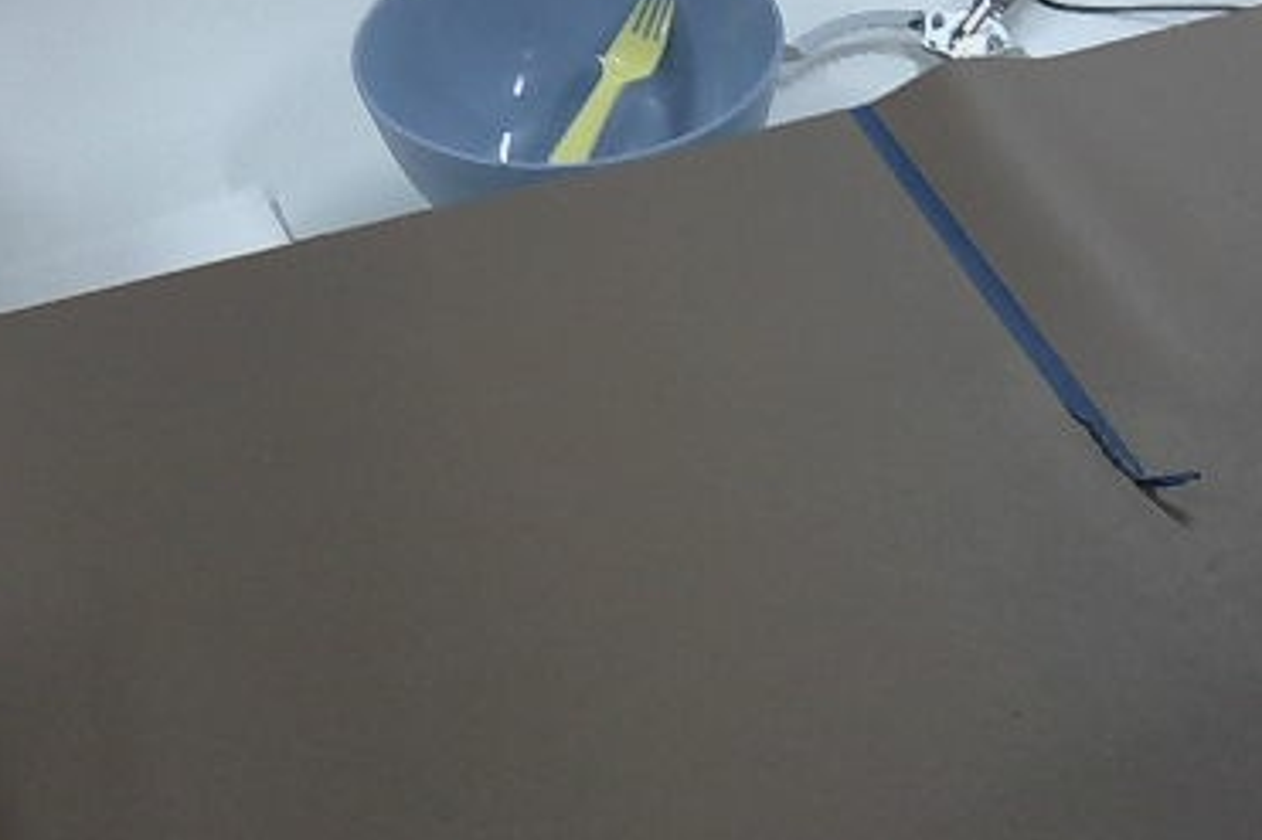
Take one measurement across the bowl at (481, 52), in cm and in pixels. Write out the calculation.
Physical size ≈ 19.4 cm
Opposite edges: (363, 97), (770, 0)
Apparent size = √((770 - 363)² + (97 - 0)²) = 418 px
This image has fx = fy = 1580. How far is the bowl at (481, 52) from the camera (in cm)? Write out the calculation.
Depth = focal length · physical size / apparent size = 1580 · 19.4 / 418 = 73.3 cm
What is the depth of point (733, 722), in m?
0.46
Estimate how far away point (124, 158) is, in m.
0.81
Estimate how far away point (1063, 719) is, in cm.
46.3
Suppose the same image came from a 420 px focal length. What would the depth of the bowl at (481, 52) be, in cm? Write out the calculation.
Depth = focal length · physical size / apparent size = 420 · 19.4 / 418 = 19.5 cm
